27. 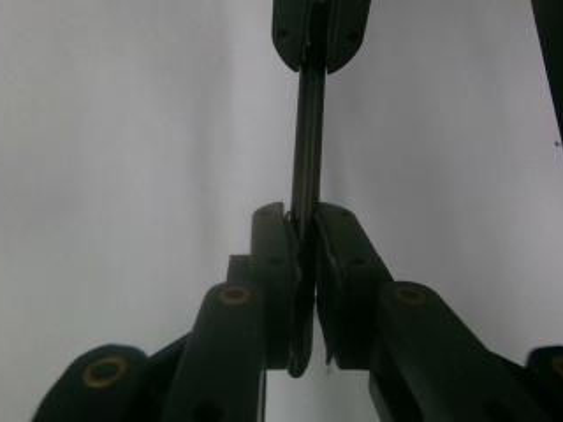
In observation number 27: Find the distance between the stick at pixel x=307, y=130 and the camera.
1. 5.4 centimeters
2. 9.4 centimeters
2

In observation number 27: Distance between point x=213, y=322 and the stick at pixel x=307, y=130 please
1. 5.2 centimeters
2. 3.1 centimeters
1

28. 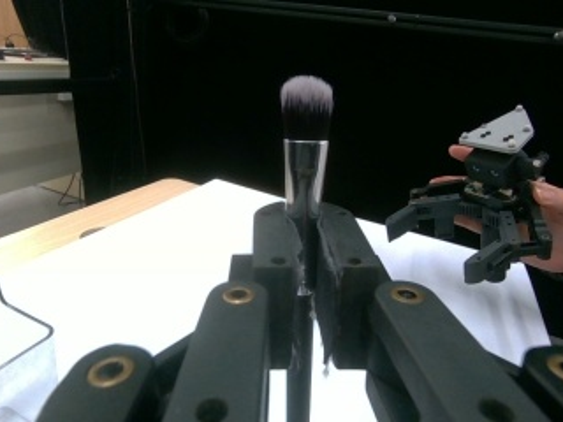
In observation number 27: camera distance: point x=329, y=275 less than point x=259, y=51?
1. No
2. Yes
2

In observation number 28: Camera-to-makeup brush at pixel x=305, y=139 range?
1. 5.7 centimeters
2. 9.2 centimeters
2

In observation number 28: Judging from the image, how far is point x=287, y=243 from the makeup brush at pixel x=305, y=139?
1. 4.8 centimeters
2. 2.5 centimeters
2

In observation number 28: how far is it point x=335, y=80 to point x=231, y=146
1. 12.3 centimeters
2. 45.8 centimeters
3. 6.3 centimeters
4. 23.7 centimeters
2

